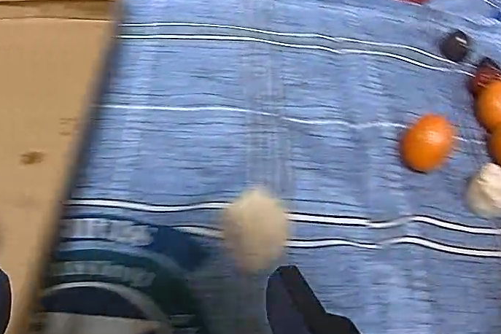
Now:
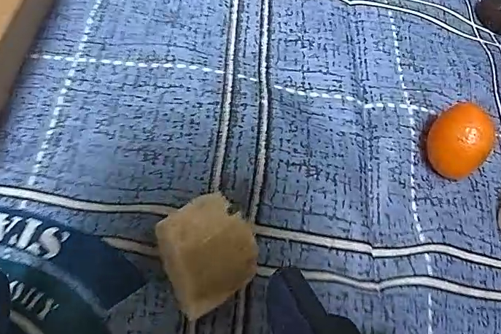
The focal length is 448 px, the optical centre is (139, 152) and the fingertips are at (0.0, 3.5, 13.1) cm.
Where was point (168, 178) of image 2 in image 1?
[217, 185]
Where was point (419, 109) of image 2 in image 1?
[396, 125]
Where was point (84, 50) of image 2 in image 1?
[139, 100]
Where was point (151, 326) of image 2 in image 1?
[223, 286]
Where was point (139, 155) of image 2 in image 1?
[195, 172]
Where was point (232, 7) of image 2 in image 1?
[249, 63]
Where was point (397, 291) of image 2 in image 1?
[391, 247]
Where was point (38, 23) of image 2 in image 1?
[100, 81]
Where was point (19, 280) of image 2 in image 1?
[119, 263]
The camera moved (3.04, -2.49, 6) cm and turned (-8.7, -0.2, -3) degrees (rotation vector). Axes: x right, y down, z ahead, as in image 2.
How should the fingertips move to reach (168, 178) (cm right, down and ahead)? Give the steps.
Same point in image 1: (217, 185)
Lens distortion: small
Corrected for the turn = (217, 185) rotated by (8.7, 0.2, 3) degrees = (219, 121)
Disparity in y = 121 - 178 = -57 px
Pixels from centre = 121 - 152 = -31 px
Depth = (focal length * move down - pixels from centre * move ahead) / disparity = (448 * (-2.49) - (-31) * 6) / (-57) = (-1115.52 - (-186)) / (-57) = -929.52 / (-57) = 16.3 cm
Right of the camera = (x - centre x) * depth / focal length = (168 - 139) * 16.3 / 448 = 1.1 cm
Down from the camera = (y - centre y) * depth / focal length = (178 - 152) * 16.3 / 448 = 0.9 cm
Offset = (right, down, depth) - fingertips = (1.1, 0.9, 16.3) - (0.0, 3.5, 13.1) = (1.1, -2.6, 3.2) cm
Between the fingers? no
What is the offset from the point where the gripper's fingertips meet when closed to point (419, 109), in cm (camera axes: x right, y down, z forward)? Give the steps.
Same point in image 1: (396, 125)
Lens distortion: too large to triangulate
Depth: about 17.8 cm
Right of the camera: about 13.0 cm
Down from the camera: about -2.0 cm
Offset = (right, down, depth) - fingertips = (13.0, -2.0, 17.8) - (0.0, 3.5, 13.1) = (13.0, -5.5, 4.7) cm
Between the fingers? no
